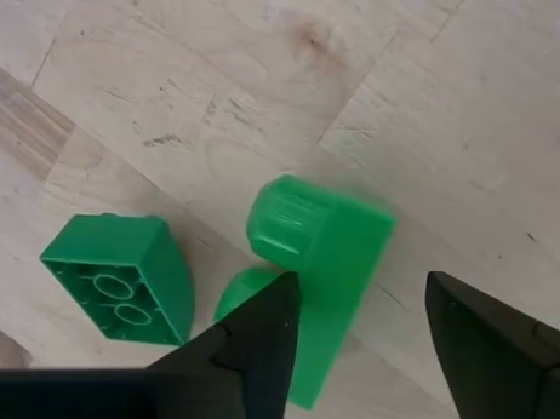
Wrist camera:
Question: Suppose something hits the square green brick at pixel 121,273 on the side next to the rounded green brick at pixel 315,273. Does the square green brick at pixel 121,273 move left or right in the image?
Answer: left

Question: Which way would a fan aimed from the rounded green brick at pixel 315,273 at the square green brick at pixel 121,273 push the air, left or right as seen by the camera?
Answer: left

